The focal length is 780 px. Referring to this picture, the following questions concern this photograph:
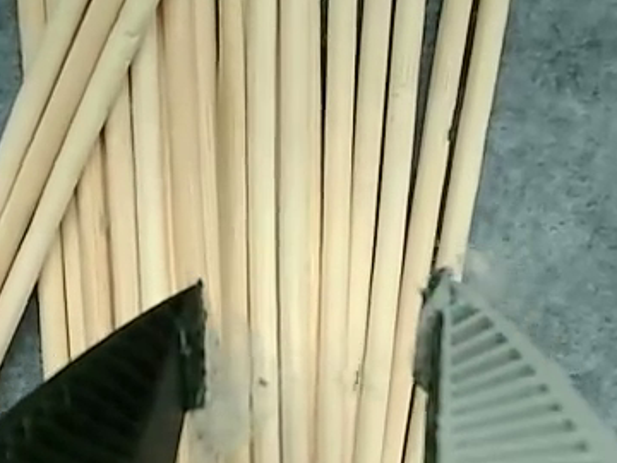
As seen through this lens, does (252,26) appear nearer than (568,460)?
No

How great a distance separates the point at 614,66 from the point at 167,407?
105 mm

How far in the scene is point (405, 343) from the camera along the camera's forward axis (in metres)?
0.158

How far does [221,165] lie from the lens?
14.3 centimetres

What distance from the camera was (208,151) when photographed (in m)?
0.142

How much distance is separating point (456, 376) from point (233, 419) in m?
0.062

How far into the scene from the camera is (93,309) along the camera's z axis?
0.149m

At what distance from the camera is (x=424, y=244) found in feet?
0.501

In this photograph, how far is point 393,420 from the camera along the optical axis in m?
0.162

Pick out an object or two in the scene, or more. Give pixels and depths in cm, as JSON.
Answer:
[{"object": "wooden chopsticks", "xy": [283, 122], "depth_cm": 14.2}]

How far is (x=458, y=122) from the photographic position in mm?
150

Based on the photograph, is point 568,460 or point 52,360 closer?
point 568,460

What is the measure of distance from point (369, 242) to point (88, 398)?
0.216 ft

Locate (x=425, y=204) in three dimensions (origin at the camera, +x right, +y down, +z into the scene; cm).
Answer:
(2.2, -0.5, 15.1)

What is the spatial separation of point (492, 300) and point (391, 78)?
0.166 feet

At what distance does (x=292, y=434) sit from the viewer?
157 mm

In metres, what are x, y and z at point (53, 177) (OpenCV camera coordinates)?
(-0.046, -0.010, 0.138)
